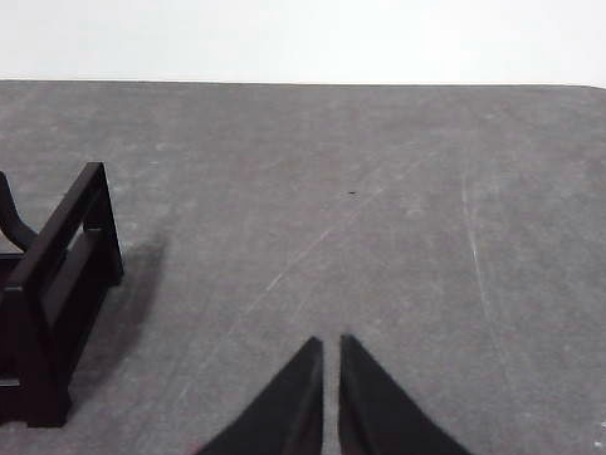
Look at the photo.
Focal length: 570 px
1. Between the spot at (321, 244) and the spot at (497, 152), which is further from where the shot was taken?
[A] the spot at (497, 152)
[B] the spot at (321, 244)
[A] the spot at (497, 152)
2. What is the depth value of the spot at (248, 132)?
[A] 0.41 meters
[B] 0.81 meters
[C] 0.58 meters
[C] 0.58 meters
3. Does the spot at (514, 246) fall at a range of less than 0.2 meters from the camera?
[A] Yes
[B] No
[B] No
